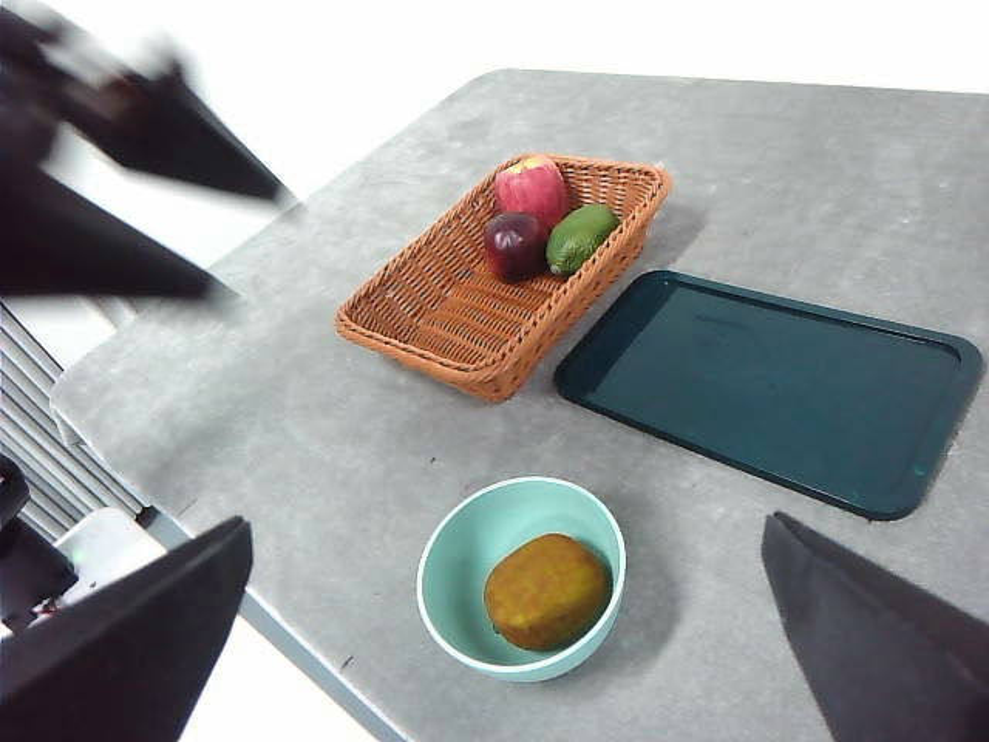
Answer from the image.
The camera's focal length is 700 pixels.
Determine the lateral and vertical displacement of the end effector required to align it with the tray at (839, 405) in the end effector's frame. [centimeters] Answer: right by 22.4 centimetres, down by 12.1 centimetres
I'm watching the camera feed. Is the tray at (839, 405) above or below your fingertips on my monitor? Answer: above
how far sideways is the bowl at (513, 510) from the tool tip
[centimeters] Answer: right by 0.4 centimetres
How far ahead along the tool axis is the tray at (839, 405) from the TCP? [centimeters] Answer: 32.5 centimetres
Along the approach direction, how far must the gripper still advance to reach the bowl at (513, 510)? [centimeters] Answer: 27.8 centimetres
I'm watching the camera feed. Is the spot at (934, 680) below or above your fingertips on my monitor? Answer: below
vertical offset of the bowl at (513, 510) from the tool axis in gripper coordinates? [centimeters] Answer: down by 17.3 centimetres
